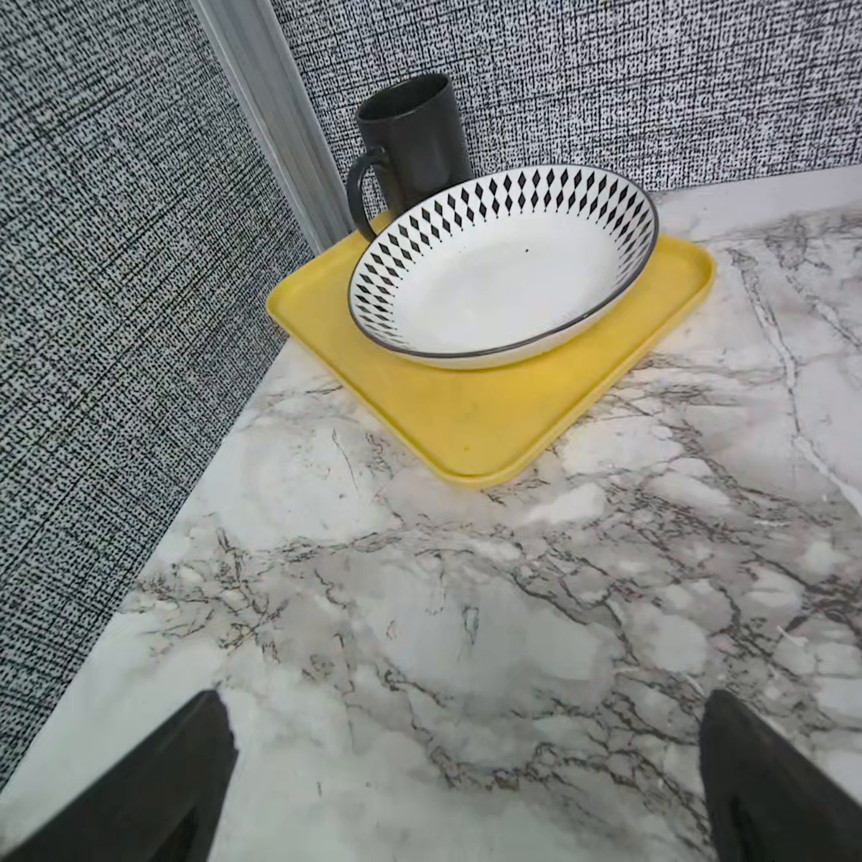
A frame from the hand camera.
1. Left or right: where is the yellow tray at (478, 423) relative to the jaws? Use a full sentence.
Relative to the end effector, the yellow tray at (478, 423) falls on the right.
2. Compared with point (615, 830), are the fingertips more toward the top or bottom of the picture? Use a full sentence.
The fingertips are nearer the top of the picture than point (615, 830).
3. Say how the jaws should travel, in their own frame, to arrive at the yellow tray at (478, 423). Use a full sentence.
The TCP reaches the yellow tray at (478, 423) after a tool-frame translation of 0.015 m to the right, 0.027 m down and 0.183 m forward.
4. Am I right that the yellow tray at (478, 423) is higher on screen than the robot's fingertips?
Yes.
